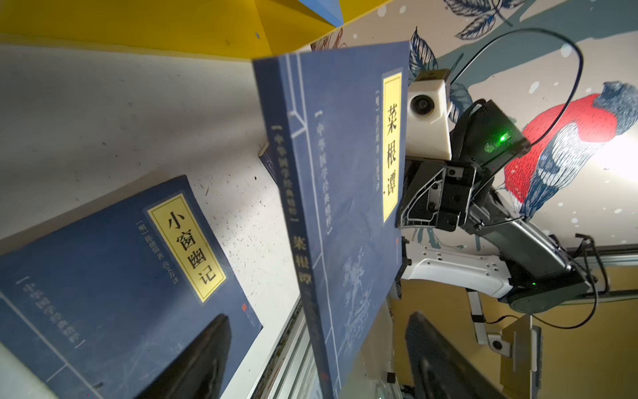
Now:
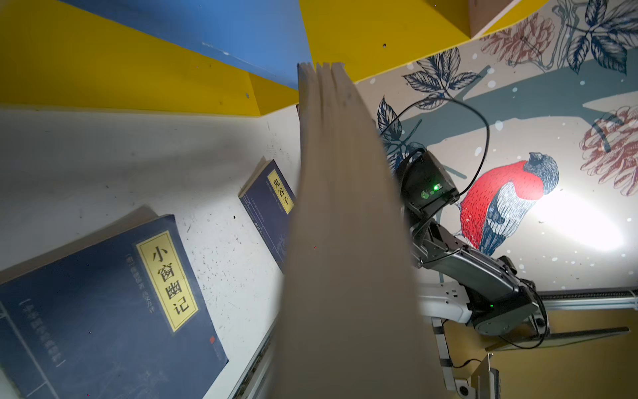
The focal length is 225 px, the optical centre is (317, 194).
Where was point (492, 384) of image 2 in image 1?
[534, 340]
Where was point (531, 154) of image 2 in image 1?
[606, 84]
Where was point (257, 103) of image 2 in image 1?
[269, 44]
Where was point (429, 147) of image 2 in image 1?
[472, 87]
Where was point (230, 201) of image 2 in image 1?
[249, 160]
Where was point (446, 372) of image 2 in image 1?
[478, 327]
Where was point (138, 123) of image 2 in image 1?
[131, 65]
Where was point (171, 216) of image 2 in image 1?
[184, 178]
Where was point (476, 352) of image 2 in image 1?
[512, 312]
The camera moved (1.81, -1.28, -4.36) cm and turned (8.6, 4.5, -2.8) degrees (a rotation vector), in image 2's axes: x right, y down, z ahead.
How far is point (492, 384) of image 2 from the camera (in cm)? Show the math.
Same point in image 1: (534, 340)
Lens distortion: small, but non-square pixels can throw off triangulation
Estimated depth ≈ 54.4 cm
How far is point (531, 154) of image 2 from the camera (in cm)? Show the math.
Same point in image 1: (606, 84)
Lens distortion: small, but non-square pixels can throw off triangulation
Estimated depth ≈ 59.9 cm
